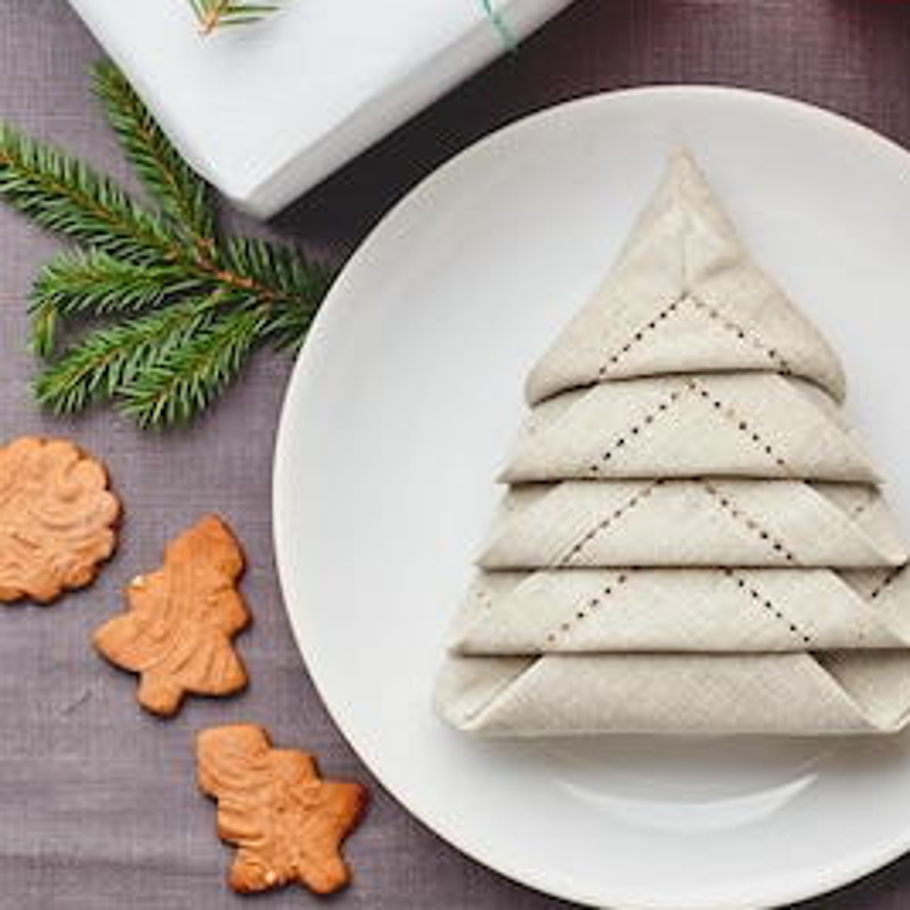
The object referred to as the folded napkin is roughly 14.4 cm long.
The camera sees the white ceramic plate at a depth of 83.1 cm.
The distance separating the folded napkin located at (690, 516) and the white ceramic plate located at (461, 414) is roughly 7.7 cm.
